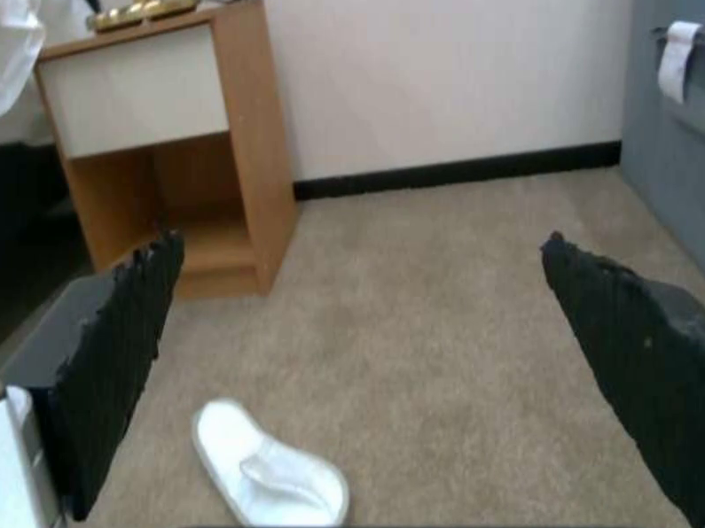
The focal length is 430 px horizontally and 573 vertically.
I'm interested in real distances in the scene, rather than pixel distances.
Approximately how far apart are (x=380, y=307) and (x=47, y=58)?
744 millimetres

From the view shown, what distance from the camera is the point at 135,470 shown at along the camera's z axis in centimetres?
63.0

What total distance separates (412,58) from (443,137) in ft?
0.591

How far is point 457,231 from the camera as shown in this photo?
1.030 metres

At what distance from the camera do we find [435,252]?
980 millimetres

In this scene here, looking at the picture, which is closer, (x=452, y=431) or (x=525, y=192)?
(x=452, y=431)

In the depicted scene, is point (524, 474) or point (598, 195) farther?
point (598, 195)

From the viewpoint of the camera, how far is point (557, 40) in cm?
106.5

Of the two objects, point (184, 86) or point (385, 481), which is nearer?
point (385, 481)

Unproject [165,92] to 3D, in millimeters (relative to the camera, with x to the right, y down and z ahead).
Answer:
(-358, -246, 792)

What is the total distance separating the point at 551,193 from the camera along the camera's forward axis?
1094 mm

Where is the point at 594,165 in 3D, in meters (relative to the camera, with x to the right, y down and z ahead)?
(0.634, -0.196, 1.166)

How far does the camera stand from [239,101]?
0.842 meters

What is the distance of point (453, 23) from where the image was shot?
107.7cm

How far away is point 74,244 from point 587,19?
1.470m

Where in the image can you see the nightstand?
(165,142)

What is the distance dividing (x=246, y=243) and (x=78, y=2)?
0.691 metres

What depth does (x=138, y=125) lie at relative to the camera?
0.819 meters
